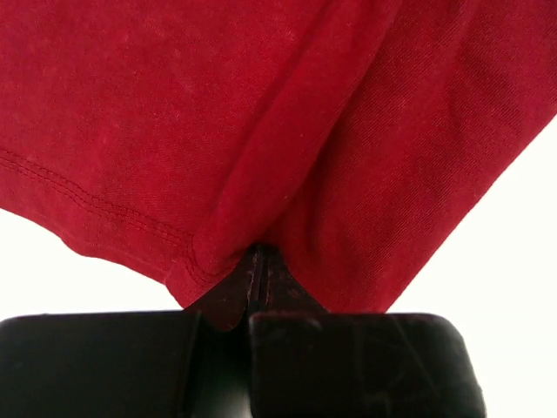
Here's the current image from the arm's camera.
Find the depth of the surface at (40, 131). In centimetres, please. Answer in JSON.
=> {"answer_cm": 14.2}
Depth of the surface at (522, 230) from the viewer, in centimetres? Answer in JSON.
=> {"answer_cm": 13.0}
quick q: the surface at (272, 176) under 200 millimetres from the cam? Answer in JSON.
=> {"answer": true}
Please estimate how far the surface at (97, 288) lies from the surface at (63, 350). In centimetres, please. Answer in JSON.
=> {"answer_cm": 16.3}
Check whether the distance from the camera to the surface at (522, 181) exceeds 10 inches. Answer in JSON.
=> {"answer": false}
